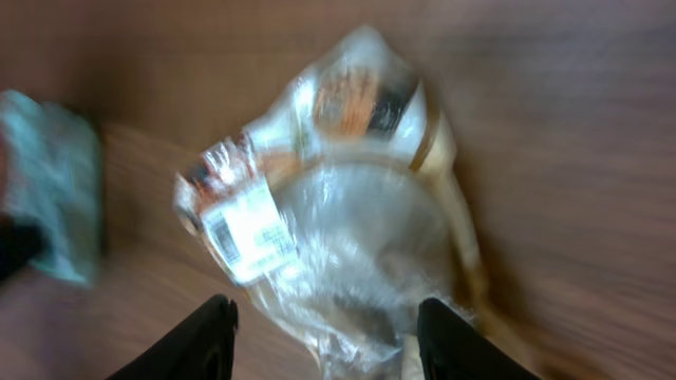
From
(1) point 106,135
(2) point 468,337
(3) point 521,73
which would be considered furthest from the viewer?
(1) point 106,135

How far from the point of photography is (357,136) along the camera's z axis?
0.14 meters

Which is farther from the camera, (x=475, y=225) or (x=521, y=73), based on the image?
(x=475, y=225)

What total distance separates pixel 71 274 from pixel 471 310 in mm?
274

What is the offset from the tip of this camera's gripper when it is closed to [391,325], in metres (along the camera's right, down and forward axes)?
(0.024, 0.023, 0.048)

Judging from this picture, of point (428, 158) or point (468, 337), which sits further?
point (428, 158)

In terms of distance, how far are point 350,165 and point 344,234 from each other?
29 mm

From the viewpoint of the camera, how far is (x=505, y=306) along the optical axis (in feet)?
0.53

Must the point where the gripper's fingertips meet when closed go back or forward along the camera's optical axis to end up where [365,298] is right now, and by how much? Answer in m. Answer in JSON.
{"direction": "forward", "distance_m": 0.048}

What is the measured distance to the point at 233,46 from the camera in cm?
18.4

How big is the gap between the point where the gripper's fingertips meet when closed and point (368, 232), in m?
0.05

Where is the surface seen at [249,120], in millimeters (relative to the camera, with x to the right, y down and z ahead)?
(-47, -38, 191)

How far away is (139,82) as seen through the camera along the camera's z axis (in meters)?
0.22

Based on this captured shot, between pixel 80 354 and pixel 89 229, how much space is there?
16.4cm

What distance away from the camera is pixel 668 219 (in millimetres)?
130

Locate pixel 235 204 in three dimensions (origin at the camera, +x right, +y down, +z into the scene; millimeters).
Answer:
(-47, 8, 162)

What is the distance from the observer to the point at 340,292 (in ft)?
0.48

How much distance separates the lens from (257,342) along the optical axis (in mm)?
231

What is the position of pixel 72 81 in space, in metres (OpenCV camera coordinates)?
(-0.186, -0.076, 0.240)

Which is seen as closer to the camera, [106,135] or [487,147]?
[487,147]

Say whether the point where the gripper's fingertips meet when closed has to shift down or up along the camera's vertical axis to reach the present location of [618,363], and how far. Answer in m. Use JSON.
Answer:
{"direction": "down", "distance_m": 0.042}

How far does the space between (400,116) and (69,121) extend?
0.24 m

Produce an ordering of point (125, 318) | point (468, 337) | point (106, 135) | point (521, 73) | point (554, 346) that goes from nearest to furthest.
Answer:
point (468, 337)
point (521, 73)
point (554, 346)
point (106, 135)
point (125, 318)

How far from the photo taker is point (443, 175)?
14.8 centimetres

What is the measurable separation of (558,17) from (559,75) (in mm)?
21

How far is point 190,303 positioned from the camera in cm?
24.8
